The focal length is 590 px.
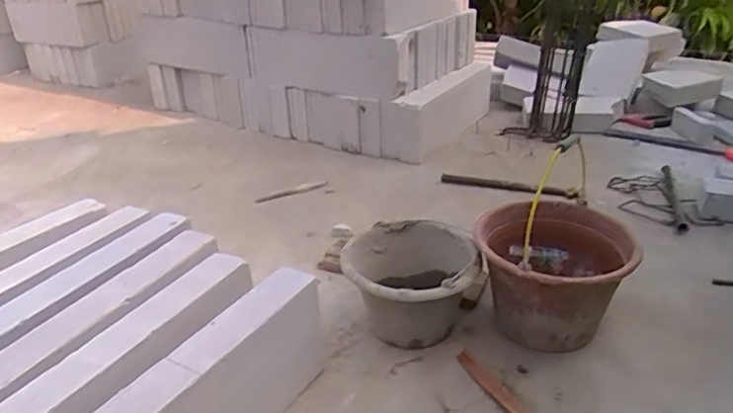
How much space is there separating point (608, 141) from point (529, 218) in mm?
708

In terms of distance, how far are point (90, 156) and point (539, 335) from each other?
1.713 metres

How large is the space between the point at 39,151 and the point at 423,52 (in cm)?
139.6

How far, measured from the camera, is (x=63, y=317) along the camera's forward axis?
2.957 ft

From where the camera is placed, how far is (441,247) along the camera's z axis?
3.683ft

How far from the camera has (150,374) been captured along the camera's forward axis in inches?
30.33

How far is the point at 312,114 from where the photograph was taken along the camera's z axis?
6.564 ft

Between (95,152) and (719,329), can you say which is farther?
(95,152)

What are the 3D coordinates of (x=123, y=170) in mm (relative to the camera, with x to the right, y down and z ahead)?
(-816, -121, 1975)

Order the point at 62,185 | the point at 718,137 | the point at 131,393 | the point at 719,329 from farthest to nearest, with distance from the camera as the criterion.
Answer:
the point at 62,185 → the point at 718,137 → the point at 719,329 → the point at 131,393

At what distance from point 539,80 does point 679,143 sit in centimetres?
62.7

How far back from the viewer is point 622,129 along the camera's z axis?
1672 mm

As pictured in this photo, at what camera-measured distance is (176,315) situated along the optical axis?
2.896 feet

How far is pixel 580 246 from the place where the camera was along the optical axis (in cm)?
104.6

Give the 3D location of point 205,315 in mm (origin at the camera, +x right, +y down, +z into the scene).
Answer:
(-243, 165, 887)

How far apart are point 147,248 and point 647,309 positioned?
926mm

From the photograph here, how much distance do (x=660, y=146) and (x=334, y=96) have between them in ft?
3.190

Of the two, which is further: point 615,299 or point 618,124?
point 618,124

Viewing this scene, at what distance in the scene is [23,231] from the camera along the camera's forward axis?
1197 mm

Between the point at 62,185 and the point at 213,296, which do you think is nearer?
the point at 213,296

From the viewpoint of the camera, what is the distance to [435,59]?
80.44 inches

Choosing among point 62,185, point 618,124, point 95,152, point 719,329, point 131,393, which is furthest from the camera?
point 95,152

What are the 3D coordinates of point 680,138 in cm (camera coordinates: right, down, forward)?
(83.9, -18.1, 156.9)
